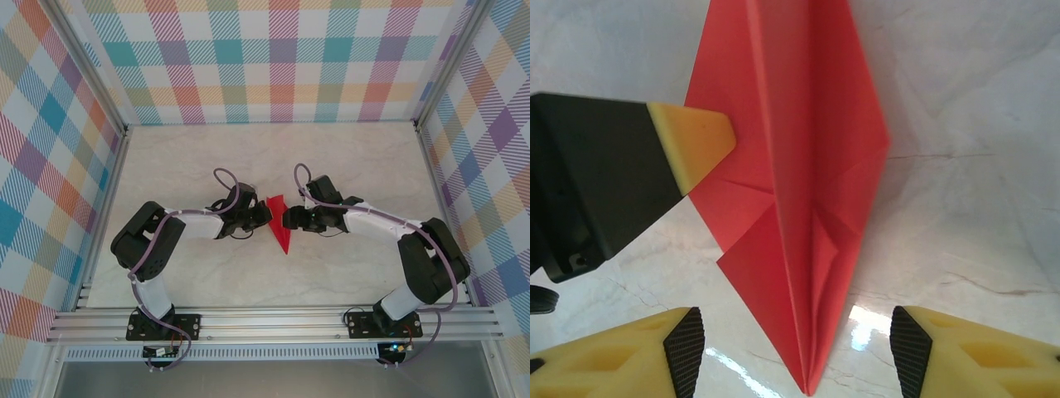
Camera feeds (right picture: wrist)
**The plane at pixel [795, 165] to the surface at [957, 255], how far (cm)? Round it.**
about 7 cm

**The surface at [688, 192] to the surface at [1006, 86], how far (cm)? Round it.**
about 12 cm

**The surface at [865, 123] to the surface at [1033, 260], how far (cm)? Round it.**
about 8 cm

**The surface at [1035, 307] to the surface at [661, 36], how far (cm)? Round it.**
about 23 cm

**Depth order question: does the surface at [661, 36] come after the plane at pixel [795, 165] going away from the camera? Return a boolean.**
true

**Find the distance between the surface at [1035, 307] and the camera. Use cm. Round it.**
about 11 cm

